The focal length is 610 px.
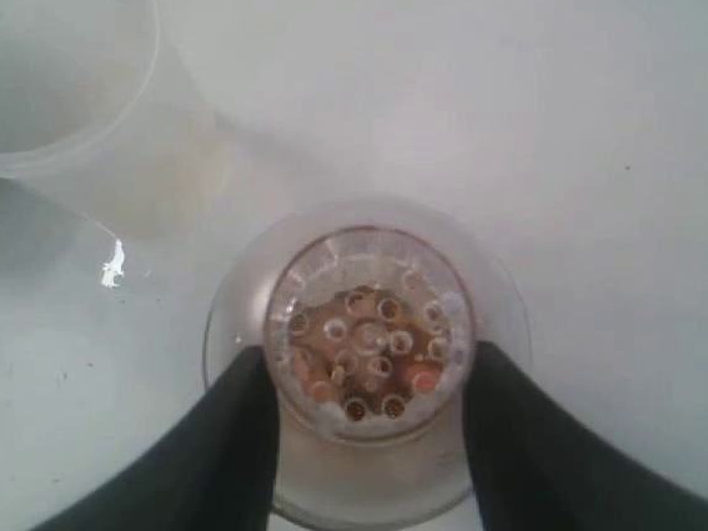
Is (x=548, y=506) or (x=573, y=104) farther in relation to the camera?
(x=573, y=104)

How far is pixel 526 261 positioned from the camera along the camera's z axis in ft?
1.119

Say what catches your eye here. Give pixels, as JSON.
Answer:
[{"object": "frosted cup", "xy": [61, 85]}]

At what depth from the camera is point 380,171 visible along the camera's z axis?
0.353m

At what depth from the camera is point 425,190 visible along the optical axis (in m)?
0.351

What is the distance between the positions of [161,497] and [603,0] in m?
0.398

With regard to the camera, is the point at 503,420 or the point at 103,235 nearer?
the point at 503,420

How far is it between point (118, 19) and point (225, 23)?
5.67 inches

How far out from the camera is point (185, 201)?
32.2 cm

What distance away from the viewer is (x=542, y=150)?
0.355m

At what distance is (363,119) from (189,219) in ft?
0.382

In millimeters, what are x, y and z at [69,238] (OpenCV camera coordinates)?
(-159, -16, 346)

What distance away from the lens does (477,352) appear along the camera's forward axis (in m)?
0.112

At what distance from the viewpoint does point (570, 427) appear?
0.087 meters

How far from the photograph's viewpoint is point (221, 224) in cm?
34.7

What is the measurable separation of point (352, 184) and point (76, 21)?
16.2 centimetres

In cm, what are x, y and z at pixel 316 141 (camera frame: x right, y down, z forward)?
(-2.2, -7.2, 35.8)

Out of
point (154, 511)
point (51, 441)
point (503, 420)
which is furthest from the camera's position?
point (51, 441)
